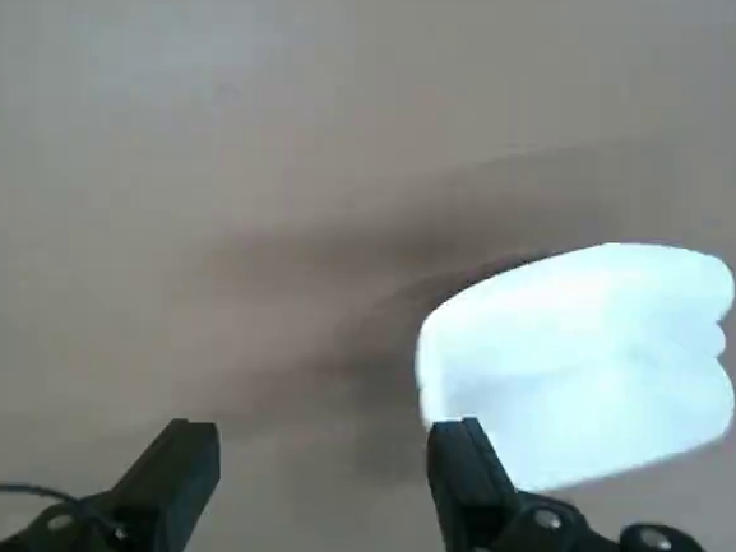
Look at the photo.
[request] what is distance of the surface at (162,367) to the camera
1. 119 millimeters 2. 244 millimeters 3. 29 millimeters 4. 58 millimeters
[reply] 2.
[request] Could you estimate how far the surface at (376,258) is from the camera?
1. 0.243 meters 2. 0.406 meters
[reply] 1.
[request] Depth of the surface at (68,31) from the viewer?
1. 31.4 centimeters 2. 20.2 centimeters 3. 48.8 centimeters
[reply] 2.
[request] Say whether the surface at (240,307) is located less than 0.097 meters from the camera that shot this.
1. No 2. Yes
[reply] 1.
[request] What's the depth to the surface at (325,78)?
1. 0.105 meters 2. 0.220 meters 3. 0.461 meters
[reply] 2.
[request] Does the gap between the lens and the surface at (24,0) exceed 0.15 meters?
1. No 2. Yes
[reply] 2.
